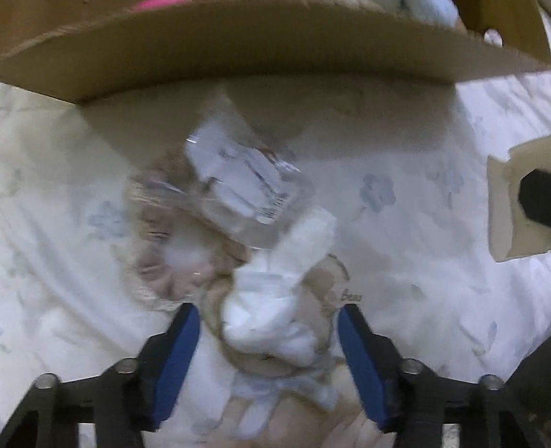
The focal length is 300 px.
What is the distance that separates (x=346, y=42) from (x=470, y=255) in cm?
14.4

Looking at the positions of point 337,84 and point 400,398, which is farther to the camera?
point 337,84

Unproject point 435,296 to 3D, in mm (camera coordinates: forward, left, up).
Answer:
(148, -92, -41)

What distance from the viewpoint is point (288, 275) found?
11.5cm

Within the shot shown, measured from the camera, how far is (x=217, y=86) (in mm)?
152

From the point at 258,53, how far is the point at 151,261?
0.11 meters

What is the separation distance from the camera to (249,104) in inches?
6.02

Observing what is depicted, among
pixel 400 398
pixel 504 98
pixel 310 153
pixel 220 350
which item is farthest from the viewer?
pixel 504 98

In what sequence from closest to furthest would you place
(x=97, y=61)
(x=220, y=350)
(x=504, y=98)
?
(x=97, y=61) → (x=220, y=350) → (x=504, y=98)

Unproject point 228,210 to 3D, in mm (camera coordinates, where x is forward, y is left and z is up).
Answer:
(113, 18, 5)

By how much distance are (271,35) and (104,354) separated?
6.45 inches

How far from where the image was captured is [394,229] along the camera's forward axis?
6.02 inches

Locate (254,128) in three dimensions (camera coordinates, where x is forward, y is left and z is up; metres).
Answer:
(0.150, 0.011, 0.050)

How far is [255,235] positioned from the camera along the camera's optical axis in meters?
0.12

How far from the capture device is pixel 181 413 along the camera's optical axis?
11.8 cm

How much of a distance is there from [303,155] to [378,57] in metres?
0.07

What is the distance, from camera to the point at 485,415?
4.9cm

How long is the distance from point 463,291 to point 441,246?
33mm

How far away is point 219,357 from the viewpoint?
5.03 inches

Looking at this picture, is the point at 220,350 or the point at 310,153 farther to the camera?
the point at 310,153

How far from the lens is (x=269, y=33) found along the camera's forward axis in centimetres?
9.7

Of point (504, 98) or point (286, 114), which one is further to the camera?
point (504, 98)

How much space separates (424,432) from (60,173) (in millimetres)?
190
